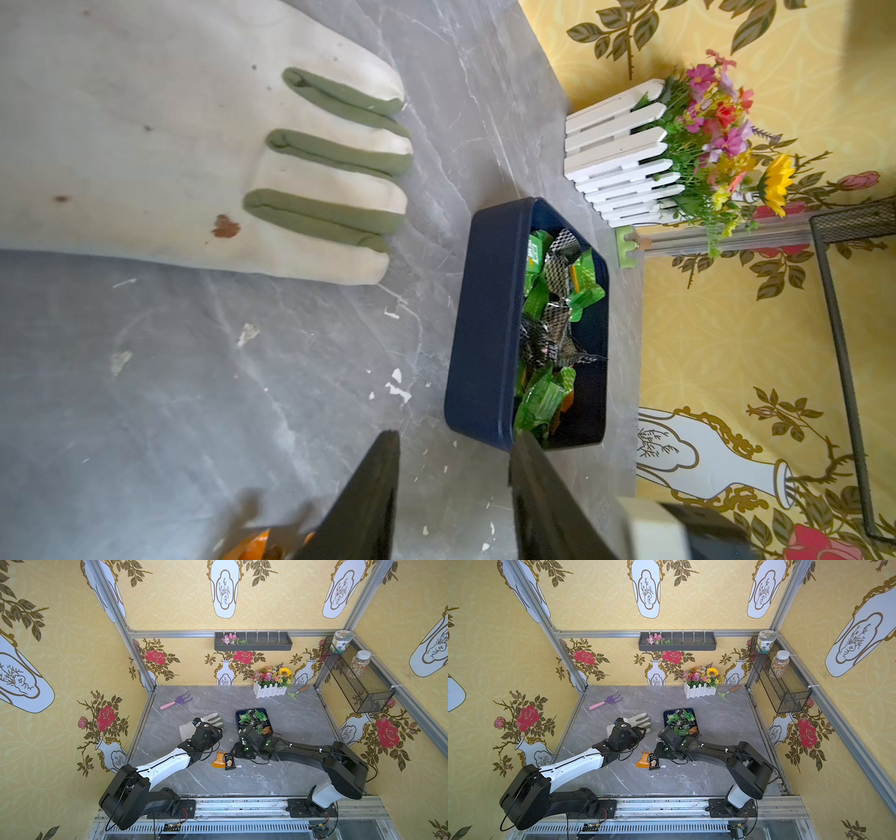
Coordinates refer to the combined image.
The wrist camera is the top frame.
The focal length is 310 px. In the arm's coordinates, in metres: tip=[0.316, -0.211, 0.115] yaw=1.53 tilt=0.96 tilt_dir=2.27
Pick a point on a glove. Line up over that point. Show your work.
Glove: at (145, 121)
Where the gripper would land: (304, 388)
Error right in the picture ≈ -0.072 m
Error up in the picture ≈ 0.111 m
Picture right, in the arm's axes = (cos(yaw), sin(yaw)) = (cos(1.53), sin(1.53)) = (0.041, 0.999)
Picture up, in the arm's axes = (-sin(yaw), cos(yaw)) = (-0.999, 0.041)
Move = error right * picture right + error up * picture up = -0.072 * (0.041, 0.999) + 0.111 * (-0.999, 0.041) = (-0.114, -0.067) m
Target = tip + move = (0.316, -0.211) + (-0.114, -0.067) = (0.202, -0.278) m
Length of the move = sqrt((-0.114)^2 + (-0.067)^2) = 0.132 m
Lined up to begin with (within 0.02 m)? 0.132 >= 0.02, so no
